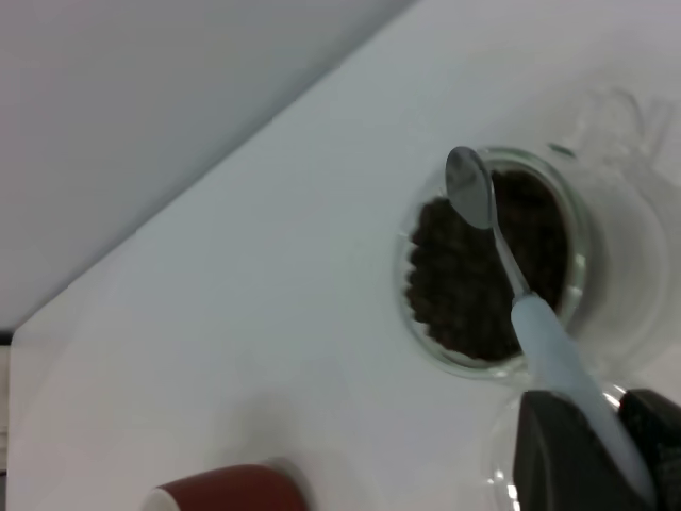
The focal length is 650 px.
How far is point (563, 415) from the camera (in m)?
0.111
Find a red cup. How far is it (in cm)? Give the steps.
Location: (242, 487)
Edges: (155, 488), (297, 488)
Apparent size = 297 - 155 = 142 px
True size ≈ 8.9 cm
Depth = focal length · true size / apparent size = 650 · 8.9 / 142 = 40.7 cm
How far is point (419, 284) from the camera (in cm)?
26.4
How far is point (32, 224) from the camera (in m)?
0.635
